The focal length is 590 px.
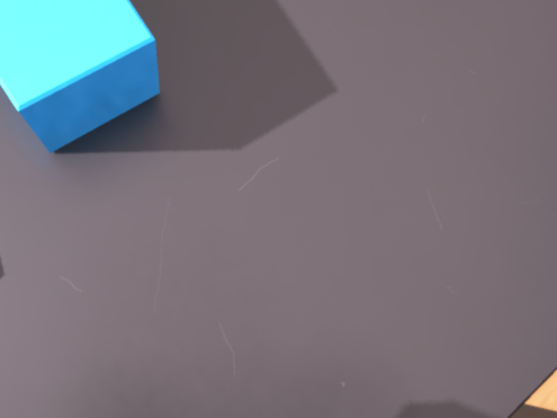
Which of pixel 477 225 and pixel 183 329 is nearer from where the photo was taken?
pixel 183 329

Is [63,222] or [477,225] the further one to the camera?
[477,225]

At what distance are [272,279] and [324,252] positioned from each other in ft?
0.071

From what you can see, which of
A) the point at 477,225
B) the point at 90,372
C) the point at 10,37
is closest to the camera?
the point at 10,37

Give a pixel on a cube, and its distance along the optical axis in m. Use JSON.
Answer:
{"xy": [56, 38], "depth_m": 0.169}

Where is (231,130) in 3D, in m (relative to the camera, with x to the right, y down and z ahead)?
(-0.017, -0.029, 0.218)

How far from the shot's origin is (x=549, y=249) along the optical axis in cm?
23.1

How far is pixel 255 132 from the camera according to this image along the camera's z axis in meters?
0.220

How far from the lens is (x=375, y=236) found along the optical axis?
220 millimetres

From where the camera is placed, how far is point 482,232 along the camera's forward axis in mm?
227

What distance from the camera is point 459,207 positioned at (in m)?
0.228

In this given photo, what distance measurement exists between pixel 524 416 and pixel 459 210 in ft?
2.224

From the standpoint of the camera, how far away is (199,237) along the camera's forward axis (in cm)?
20.9

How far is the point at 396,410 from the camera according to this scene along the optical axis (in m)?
0.209

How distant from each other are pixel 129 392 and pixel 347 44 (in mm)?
152

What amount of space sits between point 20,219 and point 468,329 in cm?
16.5

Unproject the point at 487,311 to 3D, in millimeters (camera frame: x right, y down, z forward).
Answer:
(80, 39, 222)

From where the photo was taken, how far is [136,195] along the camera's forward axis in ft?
0.682
